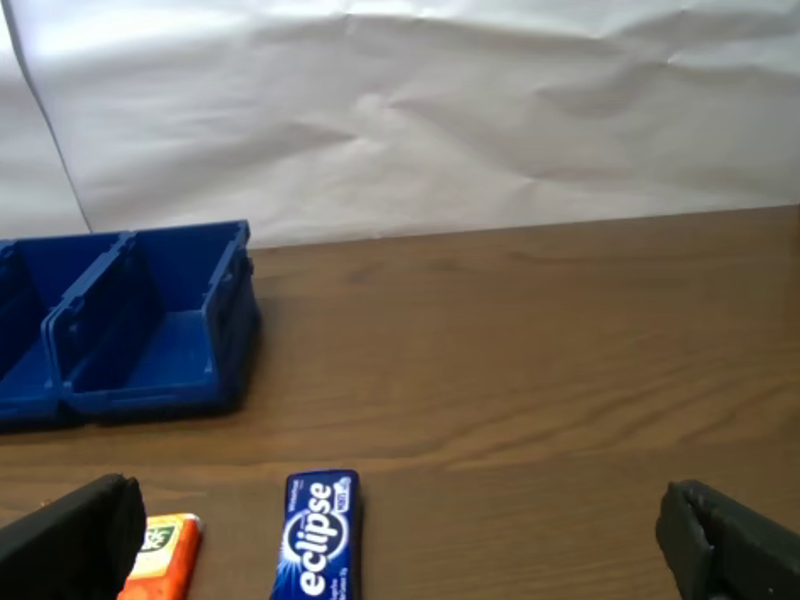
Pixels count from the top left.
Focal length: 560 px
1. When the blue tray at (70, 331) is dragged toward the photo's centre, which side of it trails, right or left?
left
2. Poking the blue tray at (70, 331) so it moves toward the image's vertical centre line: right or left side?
left
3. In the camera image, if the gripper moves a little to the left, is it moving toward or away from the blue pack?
toward
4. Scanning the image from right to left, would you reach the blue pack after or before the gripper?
after
